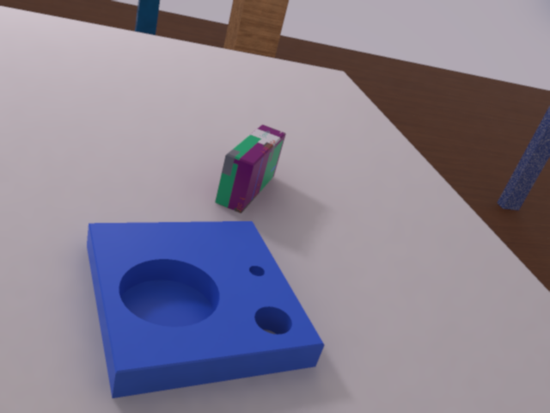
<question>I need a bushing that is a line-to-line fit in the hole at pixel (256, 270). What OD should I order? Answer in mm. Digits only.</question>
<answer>7</answer>
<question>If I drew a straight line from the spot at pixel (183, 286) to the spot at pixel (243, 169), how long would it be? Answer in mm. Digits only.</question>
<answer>72</answer>
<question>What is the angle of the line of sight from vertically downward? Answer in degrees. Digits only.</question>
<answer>60</answer>
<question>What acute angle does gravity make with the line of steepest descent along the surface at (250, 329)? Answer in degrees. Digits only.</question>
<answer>90</answer>
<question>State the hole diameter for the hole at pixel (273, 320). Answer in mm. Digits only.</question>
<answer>14</answer>
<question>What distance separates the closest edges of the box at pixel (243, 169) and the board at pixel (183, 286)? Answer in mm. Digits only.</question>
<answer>22</answer>
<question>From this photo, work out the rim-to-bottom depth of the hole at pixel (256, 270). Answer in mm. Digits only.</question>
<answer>3</answer>
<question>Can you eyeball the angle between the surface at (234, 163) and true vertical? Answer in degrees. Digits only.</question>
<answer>1</answer>
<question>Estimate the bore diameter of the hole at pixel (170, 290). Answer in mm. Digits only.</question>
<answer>36</answer>
